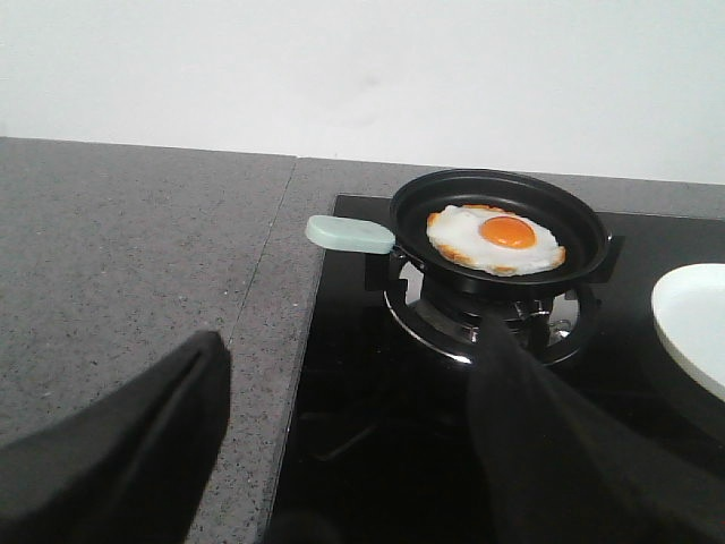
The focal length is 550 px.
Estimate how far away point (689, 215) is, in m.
0.626
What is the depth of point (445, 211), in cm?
46.0
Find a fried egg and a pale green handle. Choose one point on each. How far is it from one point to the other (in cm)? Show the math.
Fried egg: at (479, 237), depth ~ 43.0 cm
Pale green handle: at (333, 232), depth ~ 34.9 cm
Offset across the image ~ 10.9 cm
Depth offset = 43.0 - 34.9 = 8.1 cm
Total distance = sqrt(offset across the image**2 + depth offset**2) = sqrt(10.9**2 + 8.1**2) = 13.6 cm
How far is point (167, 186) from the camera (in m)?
0.637
